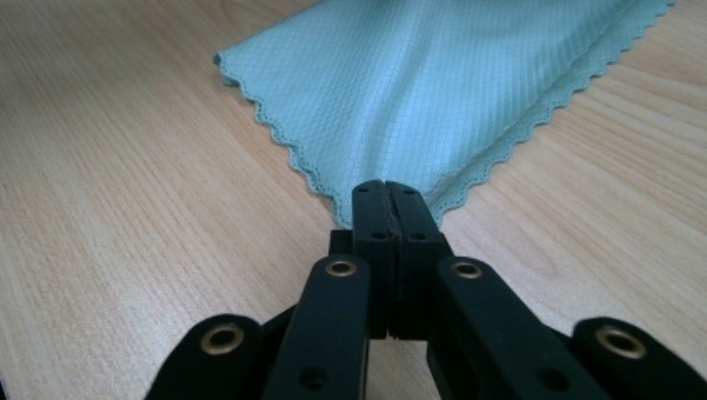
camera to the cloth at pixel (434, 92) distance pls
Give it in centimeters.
15.4 centimeters

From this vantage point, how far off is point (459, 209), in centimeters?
12.3 centimeters

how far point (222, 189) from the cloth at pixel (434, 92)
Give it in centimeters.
9.4 centimeters

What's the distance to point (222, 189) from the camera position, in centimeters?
12.9 centimeters

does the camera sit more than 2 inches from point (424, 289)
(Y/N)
Y

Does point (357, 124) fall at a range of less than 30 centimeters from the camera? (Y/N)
Y

